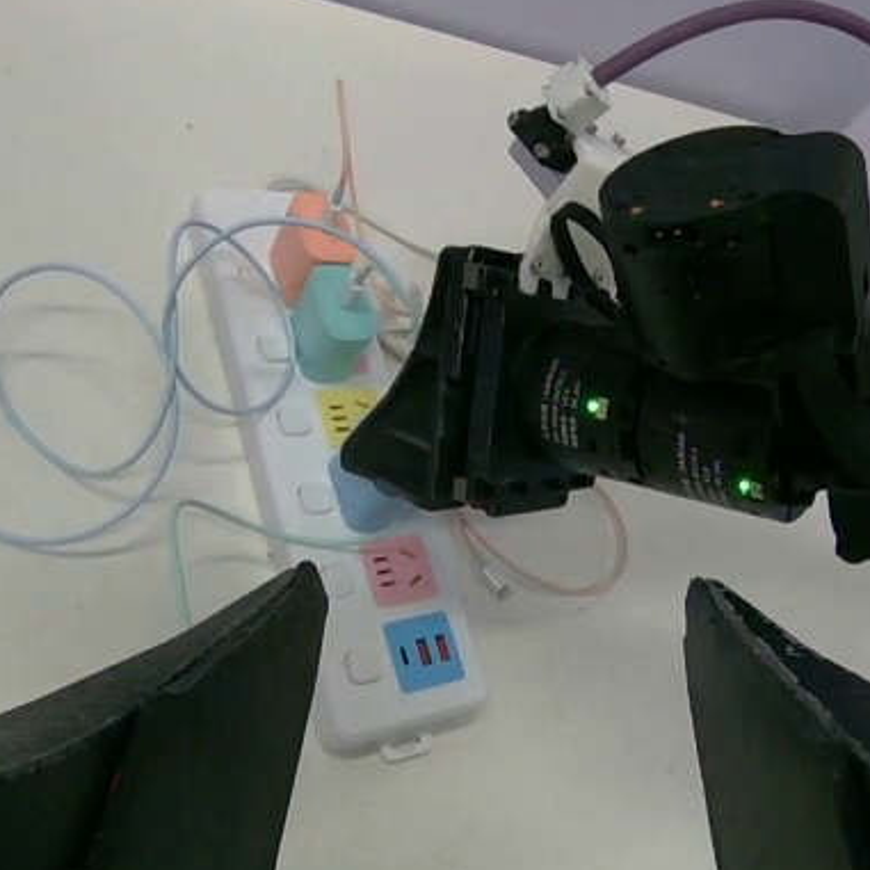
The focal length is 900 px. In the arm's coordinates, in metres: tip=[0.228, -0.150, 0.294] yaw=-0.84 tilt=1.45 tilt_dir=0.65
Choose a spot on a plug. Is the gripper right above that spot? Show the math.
Plug: at (364, 496)
Where the gripper would land: (165, 844)
Error right in the image ≈ 0.051 m
Error up in the image ≈ 0.159 m
Image right, in the arm's axes = (cos(yaw), sin(yaw)) = (cos(-0.84), sin(-0.84)) = (0.667, -0.745)
Image up, in the arm's axes = (-sin(yaw), cos(yaw)) = (0.745, 0.667)
Move = error right × image right + error up × image up = 0.051 × (0.667, -0.745) + 0.159 × (0.745, 0.667) = (0.152, 0.068) m
Goal = tip + move = (0.228, -0.150) + (0.152, 0.068) = (0.380, -0.082) m
Length of the move = √(0.152² + 0.068²) = 0.167 m
Lined up (within 0.02 m)? 0.167 ≥ 0.02, so no
